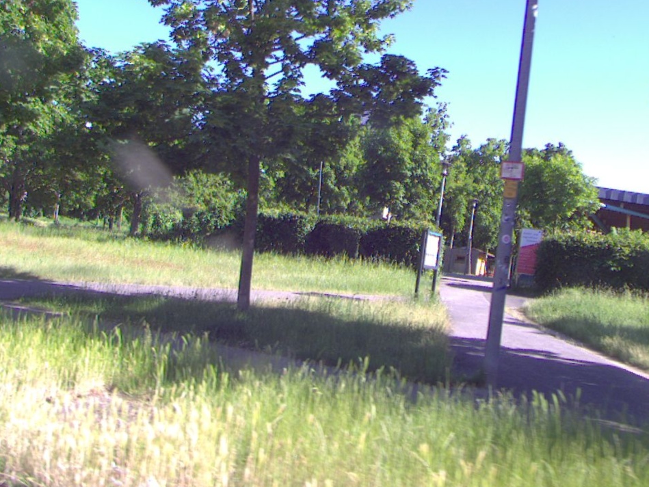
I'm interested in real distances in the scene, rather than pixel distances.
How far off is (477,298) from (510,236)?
45.4 ft

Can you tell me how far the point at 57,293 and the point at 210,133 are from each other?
5.91 meters

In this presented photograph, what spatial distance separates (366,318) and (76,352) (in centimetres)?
628

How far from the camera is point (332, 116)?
10.6 m

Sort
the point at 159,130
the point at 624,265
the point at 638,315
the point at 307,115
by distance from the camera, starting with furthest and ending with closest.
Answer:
1. the point at 624,265
2. the point at 638,315
3. the point at 307,115
4. the point at 159,130

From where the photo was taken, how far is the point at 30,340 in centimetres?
623

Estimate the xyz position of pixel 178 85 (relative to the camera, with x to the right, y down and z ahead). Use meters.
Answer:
(-1.90, -1.97, 8.72)

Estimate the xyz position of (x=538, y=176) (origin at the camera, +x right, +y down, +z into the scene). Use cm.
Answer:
(824, -250, 2649)

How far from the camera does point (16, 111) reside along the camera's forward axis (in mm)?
13542

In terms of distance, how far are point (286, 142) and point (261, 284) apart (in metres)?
9.10

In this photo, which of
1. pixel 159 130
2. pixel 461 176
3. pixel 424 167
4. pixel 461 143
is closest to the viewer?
pixel 159 130

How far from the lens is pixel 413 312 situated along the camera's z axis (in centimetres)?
1265

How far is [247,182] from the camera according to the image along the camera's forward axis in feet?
35.9

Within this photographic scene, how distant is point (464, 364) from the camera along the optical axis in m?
9.03

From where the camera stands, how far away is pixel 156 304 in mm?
10591

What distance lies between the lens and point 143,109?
905cm

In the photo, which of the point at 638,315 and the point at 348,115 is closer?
the point at 348,115

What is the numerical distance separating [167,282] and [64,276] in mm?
2245

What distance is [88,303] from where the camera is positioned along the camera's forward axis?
10392 millimetres

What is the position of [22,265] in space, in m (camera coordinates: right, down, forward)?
(-7.34, 0.50, 16.16)

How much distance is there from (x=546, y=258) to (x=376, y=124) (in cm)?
1551

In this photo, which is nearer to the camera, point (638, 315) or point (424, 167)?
point (638, 315)
